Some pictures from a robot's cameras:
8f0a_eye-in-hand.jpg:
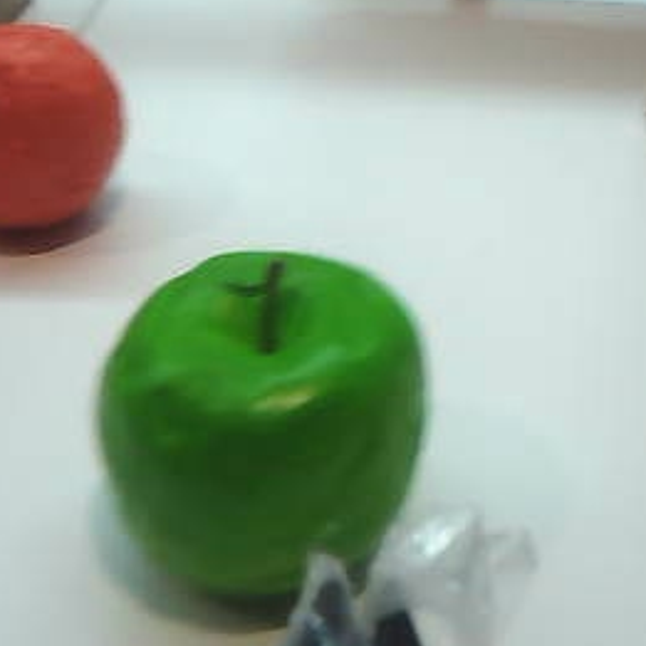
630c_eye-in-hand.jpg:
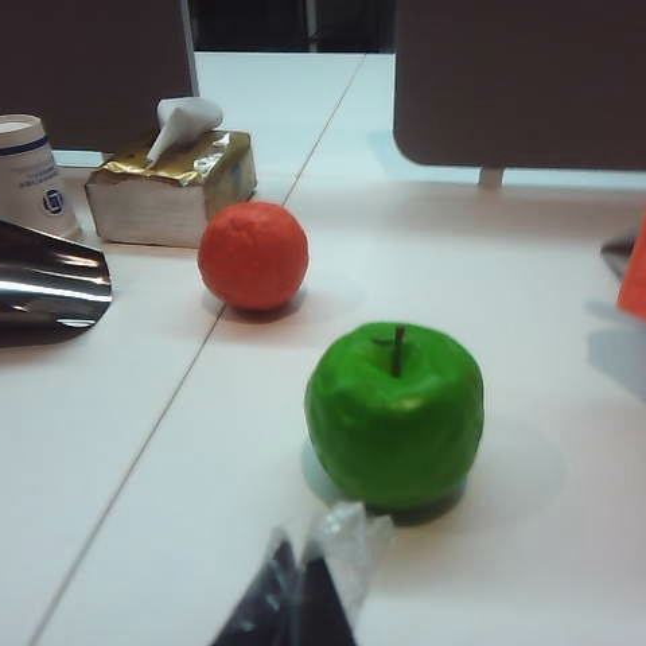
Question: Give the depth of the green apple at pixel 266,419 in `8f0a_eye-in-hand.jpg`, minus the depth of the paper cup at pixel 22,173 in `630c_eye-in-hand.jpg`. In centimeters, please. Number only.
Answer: -21.9

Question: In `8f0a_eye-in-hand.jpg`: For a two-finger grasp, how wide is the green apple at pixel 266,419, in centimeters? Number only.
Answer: 7.7

